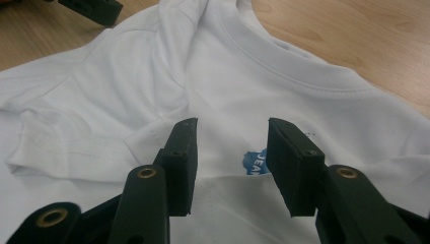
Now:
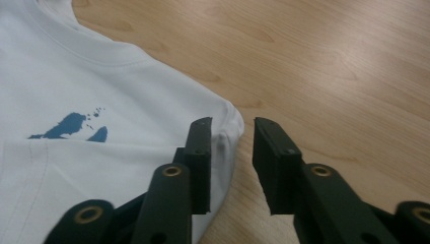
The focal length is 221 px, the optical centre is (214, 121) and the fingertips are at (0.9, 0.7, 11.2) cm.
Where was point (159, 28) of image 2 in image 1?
[351, 41]
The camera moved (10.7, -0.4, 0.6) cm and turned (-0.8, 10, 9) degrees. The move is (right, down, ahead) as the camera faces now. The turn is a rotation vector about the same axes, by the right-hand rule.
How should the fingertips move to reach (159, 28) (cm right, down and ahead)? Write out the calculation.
Same point in image 1: (351, 41)
Lens distortion: small
Corrected for the turn = (351, 41) rotated by (0.8, -10, -9) degrees = (290, 28)
Disparity in x = 290 - 159 = 131 px
Pixels from centre = 290 - 214 = 76 px
Depth = (focal length * move right - pixels from centre * move ahead) / disparity = (221 * 10.7 - 76 * 0.6) / 131 = (2364.7 - 45.6) / 131 = 2319.1 / 131 = 17.7 cm
Right of the camera = (x - centre x) * depth / focal length = (159 - 214) * 17.7 / 221 = -4.4 cm
Down from the camera = (y - centre y) * depth / focal length = (28 - 121) * 17.7 / 221 = -7.4 cm
From the fingertips = (right, down, depth) - fingertips = (-4.4, -7.4, 17.7) - (0.9, 0.7, 11.2) = (-5.3, -8.1, 6.5) cm
Would the fingertips close on that exact spot? no
